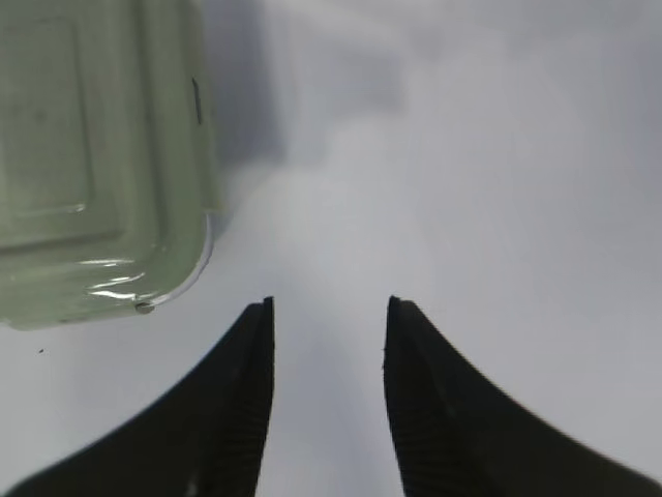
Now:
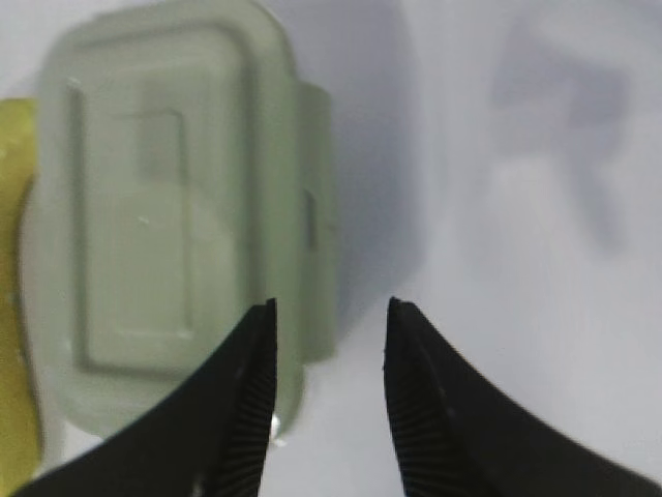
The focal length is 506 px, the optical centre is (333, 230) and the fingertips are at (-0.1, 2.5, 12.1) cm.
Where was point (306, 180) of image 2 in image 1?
[192, 68]
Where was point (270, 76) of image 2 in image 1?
out of view
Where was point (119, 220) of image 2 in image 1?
[17, 115]
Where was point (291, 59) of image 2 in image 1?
out of view
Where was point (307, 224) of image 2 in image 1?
[196, 103]
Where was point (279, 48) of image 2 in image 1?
out of view
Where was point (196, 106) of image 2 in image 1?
[88, 9]
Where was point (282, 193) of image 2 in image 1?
[173, 76]
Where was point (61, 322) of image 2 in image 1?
out of view
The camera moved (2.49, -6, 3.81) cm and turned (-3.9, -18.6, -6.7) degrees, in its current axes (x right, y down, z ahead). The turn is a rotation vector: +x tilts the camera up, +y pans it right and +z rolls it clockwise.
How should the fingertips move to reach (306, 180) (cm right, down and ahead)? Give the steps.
In image 1: (192, 68)
Lens distortion: small
Without the rotation = (192, 68) rotated by (3.9, 18.6, 6.7) degrees = (380, 29)
Parallax in y = 29 − 180 = -151 px
Pixels from centre = 29 − 230 = -201 px
Depth = (focal length × move down − pixels from centre × move ahead) ÷ parallax = (506 × (-6) − (-201) × 3.81) ÷ (-151) = (-3036 − (-765.81)) ÷ (-151) = -2270.19 ÷ (-151) = 15.0 cm
Right of the camera = (x − centre x) × depth ÷ focal length = (306 − 333) × 15.0 ÷ 506 = -0.8 cm
Down from the camera = (y − centre y) × depth ÷ focal length = (180 − 230) × 15.0 ÷ 506 = -1.5 cm
From the fingertips = (right, down, depth) − fingertips = (-0.8, -1.5, 15.0) − (-0.1, 2.5, 12.1) = (-0.7, -4.0, 2.9) cm
If I closed now, would that point be between the fingertips? no
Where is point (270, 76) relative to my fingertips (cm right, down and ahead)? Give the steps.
In image 1: out of view, so can't triangulate
Depth by eye ≈ 15.1 cm
Right of the camera = (x − centre x) × depth ÷ focal length = (270 − 333) × 15.1 ÷ 506 = -1.9 cm
Down from the camera = (y − centre y) × depth ÷ focal length = (76 − 230) × 15.1 ÷ 506 = -4.6 cm
From the fingertips = (right, down, depth) − fingertips = (-1.9, -4.6, 15.1) − (-0.1, 2.5, 12.1) = (-1.8, -7.1, 3.0) cm
If I closed now, would that point be between the fingertips? no
